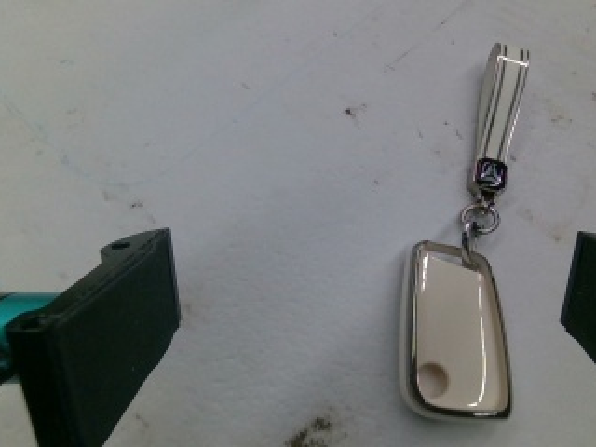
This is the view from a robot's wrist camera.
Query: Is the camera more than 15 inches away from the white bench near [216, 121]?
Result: no
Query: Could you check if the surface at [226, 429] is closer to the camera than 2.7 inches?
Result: no
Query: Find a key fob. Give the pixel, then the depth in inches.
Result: [457, 336], 6 inches
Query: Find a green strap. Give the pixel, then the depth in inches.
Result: I can't answer that: there isn't a green strap in the photo.
